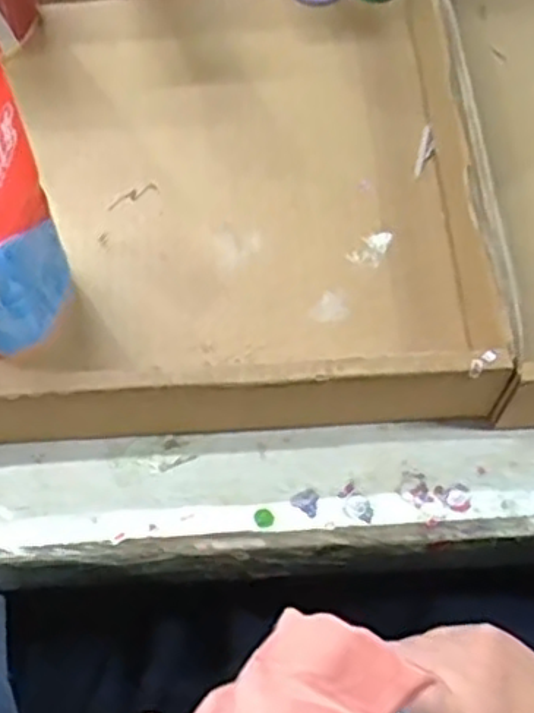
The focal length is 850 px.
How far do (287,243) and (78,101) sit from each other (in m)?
0.178

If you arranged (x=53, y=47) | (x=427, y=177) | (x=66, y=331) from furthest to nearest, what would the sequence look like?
(x=53, y=47), (x=427, y=177), (x=66, y=331)

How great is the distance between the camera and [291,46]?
605 mm

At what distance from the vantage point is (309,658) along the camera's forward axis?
0.288 m

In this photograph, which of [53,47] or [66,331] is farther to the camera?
[53,47]

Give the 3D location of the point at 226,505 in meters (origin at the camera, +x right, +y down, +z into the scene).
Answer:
(-0.022, 0.079, 0.445)

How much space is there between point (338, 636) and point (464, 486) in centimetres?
17.9

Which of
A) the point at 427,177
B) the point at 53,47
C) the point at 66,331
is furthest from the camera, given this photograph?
the point at 53,47

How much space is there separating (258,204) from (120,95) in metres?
0.130

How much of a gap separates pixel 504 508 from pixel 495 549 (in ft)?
0.077

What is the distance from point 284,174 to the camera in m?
0.552

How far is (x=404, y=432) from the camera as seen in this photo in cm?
46.3

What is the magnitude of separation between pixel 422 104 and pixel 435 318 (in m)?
0.161

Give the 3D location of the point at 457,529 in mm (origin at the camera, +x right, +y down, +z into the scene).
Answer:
(99, 90, 438)

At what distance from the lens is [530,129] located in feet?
1.850

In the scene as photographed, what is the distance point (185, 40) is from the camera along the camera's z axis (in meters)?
0.611

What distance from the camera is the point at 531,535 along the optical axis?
0.438 metres

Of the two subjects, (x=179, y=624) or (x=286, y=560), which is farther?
(x=179, y=624)

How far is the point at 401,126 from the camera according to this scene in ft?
1.878

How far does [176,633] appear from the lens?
556mm

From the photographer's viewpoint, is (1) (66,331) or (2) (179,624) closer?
(1) (66,331)

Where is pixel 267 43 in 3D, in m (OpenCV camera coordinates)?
(-0.001, -0.208, 0.603)

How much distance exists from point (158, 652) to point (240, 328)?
0.759 ft
